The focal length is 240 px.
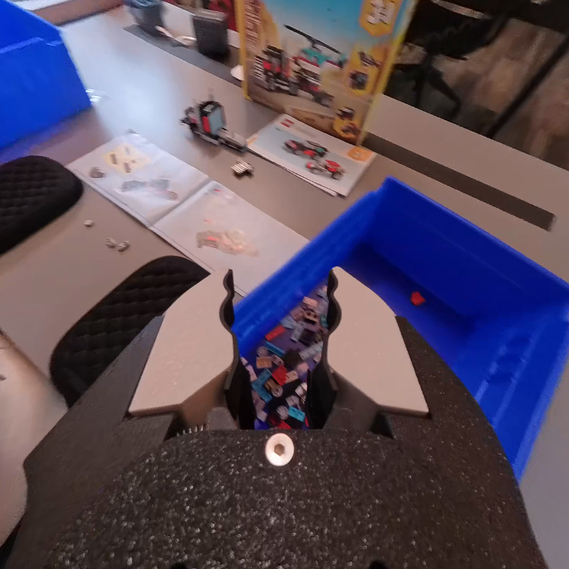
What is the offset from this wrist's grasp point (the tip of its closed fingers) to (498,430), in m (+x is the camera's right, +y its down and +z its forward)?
(0.163, 0.118, 0.035)

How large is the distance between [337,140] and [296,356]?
404 millimetres

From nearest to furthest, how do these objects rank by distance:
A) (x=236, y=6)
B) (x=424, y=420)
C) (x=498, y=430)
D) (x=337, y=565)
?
(x=337, y=565) → (x=424, y=420) → (x=498, y=430) → (x=236, y=6)

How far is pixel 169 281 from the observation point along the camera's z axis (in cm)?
28.6

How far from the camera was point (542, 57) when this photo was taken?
88.90 inches

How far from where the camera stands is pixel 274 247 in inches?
13.36

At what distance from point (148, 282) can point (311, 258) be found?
0.194 meters

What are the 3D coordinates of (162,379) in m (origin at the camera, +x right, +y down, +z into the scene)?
(-0.035, 0.027, 0.068)

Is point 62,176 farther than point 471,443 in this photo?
Yes

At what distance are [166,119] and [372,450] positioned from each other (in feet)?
1.905

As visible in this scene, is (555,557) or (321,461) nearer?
(321,461)

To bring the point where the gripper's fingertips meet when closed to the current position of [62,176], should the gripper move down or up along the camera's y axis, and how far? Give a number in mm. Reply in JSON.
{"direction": "up", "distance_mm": 150}

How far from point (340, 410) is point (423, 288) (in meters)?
0.313

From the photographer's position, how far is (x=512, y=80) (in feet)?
6.739

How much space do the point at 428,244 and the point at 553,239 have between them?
0.273 meters

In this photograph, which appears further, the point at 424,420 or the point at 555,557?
the point at 555,557

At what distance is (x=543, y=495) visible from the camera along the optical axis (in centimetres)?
23.2

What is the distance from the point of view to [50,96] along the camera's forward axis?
0.396 m

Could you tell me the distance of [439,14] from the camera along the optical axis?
1381 millimetres

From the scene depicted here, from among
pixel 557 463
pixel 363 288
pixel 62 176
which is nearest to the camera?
pixel 363 288

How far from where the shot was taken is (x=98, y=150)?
0.403 meters

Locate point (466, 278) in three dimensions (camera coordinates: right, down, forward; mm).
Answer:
(209, -7, 275)

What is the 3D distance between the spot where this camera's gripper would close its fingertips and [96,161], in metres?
0.438

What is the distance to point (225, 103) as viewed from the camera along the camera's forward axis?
0.484 meters

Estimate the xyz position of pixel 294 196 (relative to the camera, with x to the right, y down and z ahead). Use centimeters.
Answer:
(1.6, -14.1, 38.5)

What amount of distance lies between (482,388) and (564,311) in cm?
9.9

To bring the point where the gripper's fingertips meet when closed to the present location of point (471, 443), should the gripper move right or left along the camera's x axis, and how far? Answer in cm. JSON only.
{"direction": "right", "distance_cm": 4.5}
